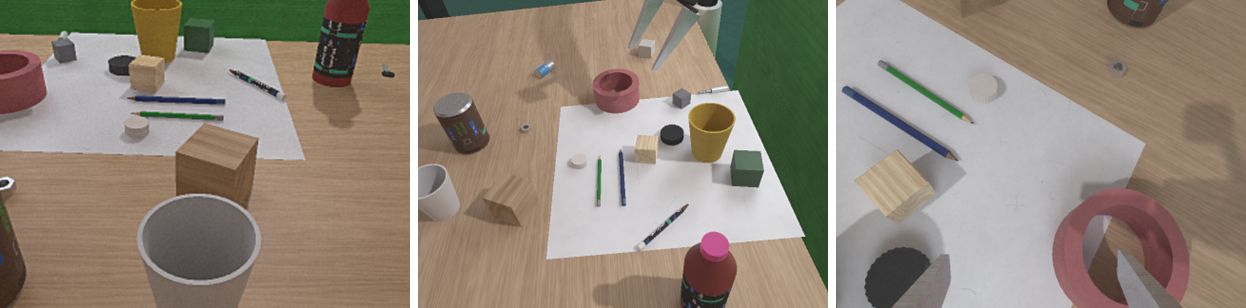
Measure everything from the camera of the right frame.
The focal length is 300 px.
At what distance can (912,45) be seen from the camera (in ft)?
1.090

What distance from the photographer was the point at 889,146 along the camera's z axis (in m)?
0.285

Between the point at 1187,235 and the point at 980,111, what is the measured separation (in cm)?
24.9

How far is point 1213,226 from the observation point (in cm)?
31.0

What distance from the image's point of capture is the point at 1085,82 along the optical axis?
1.159 feet

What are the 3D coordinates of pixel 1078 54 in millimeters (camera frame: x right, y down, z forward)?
(46, -124, 367)

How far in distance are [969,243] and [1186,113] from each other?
0.290 meters

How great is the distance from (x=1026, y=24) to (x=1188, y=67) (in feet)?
0.724

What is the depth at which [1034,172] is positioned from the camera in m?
0.300

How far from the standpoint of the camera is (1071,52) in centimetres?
36.7

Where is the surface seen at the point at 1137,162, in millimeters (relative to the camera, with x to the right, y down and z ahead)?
(105, 9, 324)

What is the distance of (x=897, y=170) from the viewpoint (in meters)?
0.239

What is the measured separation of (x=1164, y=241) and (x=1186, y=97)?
8.01 inches

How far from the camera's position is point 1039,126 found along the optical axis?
320 mm

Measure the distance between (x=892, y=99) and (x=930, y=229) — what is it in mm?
141

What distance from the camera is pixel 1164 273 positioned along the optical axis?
0.807ft

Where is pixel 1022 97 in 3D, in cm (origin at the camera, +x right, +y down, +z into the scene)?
(-2.1, -6.3, 33.0)
